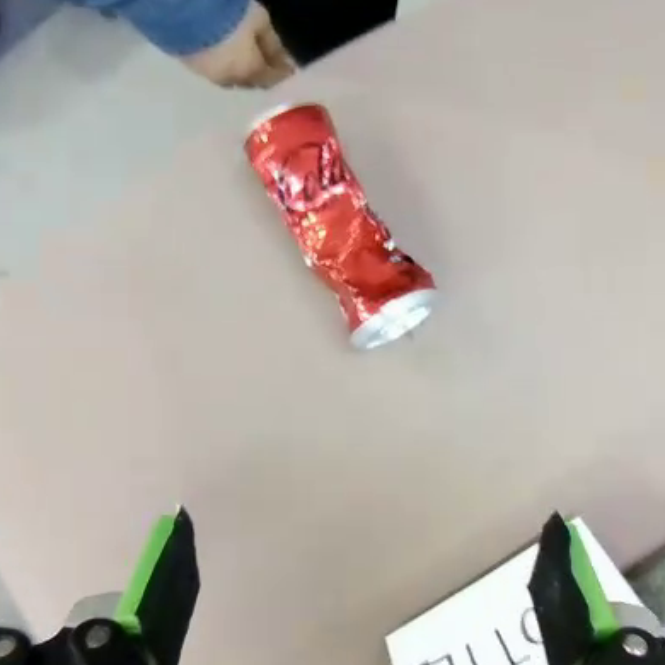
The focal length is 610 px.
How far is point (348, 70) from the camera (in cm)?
31.7
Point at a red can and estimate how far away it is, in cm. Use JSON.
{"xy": [336, 222], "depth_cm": 28.7}
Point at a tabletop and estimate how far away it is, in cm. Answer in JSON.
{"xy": [592, 273], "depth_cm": 30.5}
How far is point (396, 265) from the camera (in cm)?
28.7
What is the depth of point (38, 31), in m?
1.238
